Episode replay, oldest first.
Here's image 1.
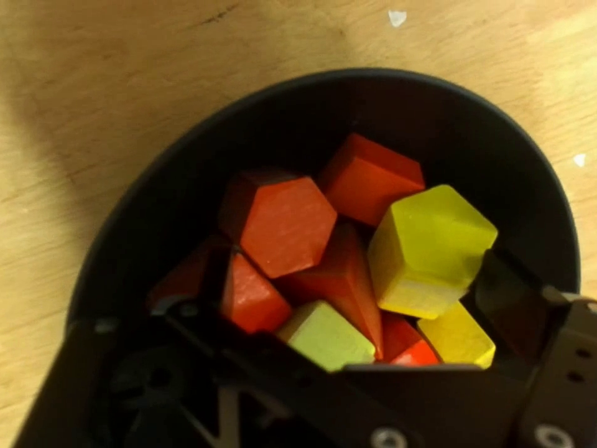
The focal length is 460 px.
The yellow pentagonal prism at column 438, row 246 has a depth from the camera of 163 mm.
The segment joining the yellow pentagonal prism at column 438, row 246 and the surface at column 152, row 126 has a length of 114 mm.
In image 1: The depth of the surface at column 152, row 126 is 171 mm.
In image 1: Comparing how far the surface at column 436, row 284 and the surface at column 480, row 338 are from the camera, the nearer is the surface at column 436, row 284.
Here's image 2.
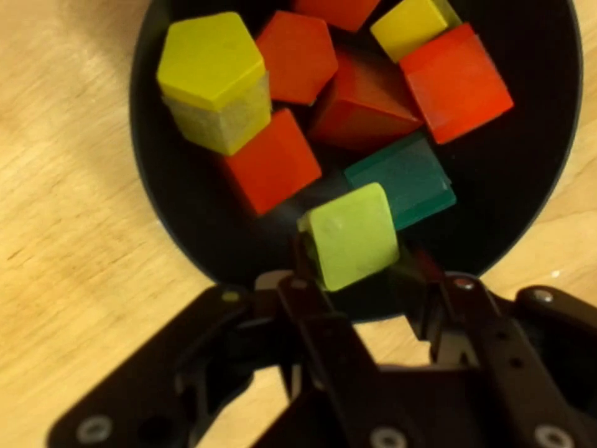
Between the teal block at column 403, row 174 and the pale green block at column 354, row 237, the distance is 66 mm.
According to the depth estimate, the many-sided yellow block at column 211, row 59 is 161 mm from the camera.
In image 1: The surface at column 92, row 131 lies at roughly 165 mm from the camera.
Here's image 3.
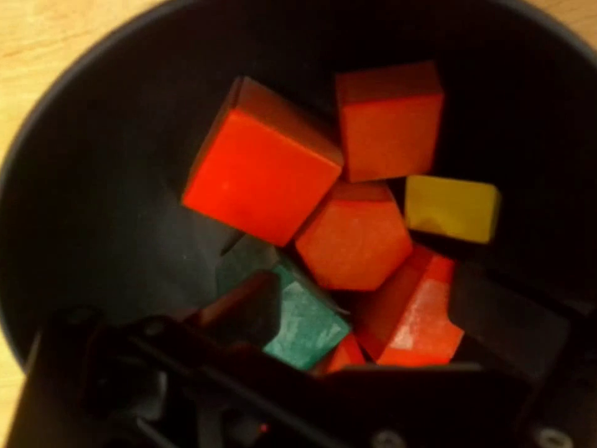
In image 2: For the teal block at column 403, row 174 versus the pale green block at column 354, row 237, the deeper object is the teal block.
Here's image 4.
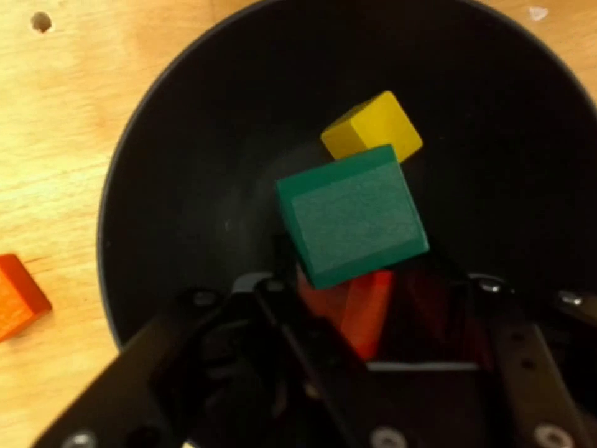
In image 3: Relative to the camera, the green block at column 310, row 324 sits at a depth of 164 mm.
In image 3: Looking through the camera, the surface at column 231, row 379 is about 89 mm away.
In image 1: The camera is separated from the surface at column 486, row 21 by 203 mm.
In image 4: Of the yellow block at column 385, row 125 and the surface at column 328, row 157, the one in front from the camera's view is the yellow block at column 385, row 125.
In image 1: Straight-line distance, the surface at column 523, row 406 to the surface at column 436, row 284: 84 mm.
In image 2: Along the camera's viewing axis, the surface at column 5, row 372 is 266 mm out.
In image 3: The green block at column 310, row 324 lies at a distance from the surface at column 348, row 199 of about 47 mm.
